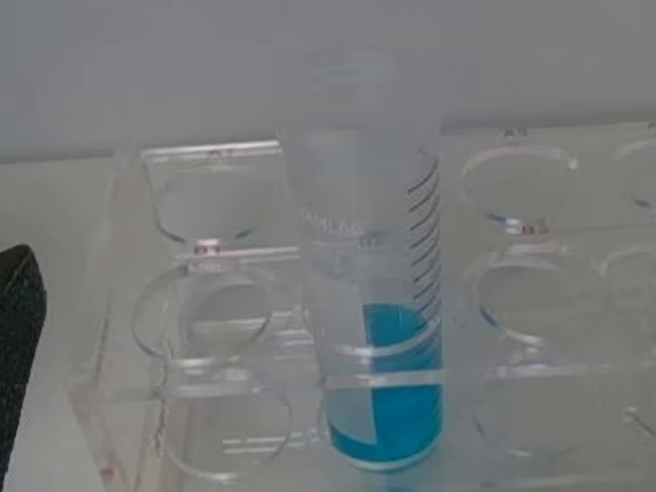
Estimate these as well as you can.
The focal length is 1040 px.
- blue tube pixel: <371, 270>
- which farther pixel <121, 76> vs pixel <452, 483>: Pixel <121, 76>
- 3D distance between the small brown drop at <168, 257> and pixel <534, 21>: Not in this picture
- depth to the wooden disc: Not found
